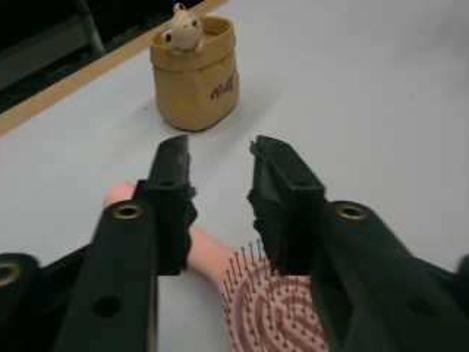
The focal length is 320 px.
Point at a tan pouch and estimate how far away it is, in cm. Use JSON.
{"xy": [195, 77], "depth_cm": 26.4}
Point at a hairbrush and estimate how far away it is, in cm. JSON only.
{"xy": [270, 317], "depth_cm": 15.3}
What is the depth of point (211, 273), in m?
0.174
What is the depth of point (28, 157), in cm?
31.3
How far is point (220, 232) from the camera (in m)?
0.213
